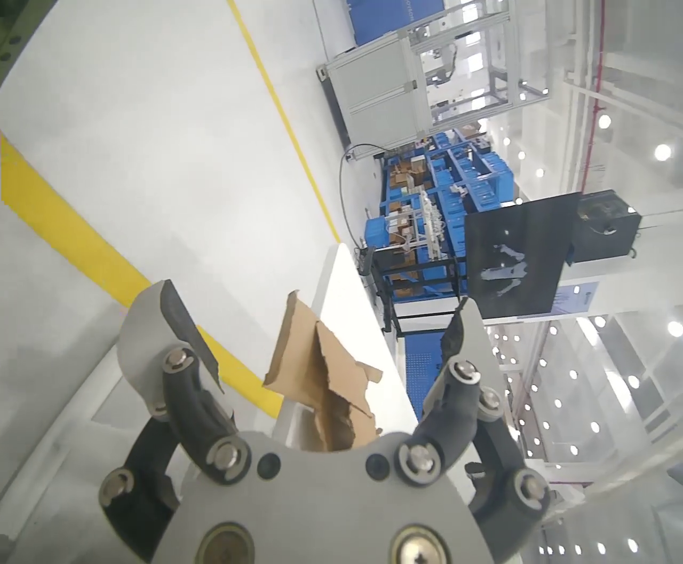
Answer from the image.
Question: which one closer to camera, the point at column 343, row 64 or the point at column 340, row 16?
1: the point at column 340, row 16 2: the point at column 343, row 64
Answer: 2

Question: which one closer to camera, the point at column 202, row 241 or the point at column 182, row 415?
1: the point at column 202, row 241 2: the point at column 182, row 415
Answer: 2

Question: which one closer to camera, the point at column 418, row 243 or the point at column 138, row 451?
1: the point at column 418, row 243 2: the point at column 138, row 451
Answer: 2

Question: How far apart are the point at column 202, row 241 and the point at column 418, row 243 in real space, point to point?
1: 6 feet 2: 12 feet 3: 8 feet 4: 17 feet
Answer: 3

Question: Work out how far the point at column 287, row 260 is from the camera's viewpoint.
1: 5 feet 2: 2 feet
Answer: 1

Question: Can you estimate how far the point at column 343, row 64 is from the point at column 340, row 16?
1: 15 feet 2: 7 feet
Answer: 2

